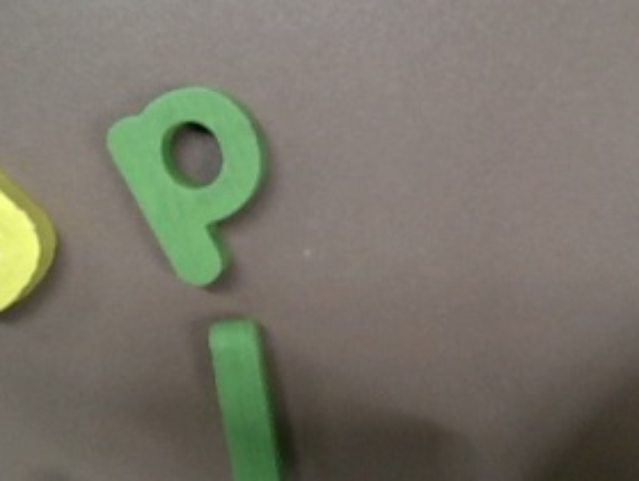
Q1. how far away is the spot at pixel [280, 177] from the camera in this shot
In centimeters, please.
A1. 16.2 cm

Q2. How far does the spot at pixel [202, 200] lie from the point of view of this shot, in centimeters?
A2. 15.6 cm

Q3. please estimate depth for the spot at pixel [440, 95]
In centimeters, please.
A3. 15.8 cm

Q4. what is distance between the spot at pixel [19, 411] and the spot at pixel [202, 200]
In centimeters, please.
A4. 5.6 cm

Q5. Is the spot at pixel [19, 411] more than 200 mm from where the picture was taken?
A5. no

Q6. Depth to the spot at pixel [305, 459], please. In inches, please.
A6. 6.6 in

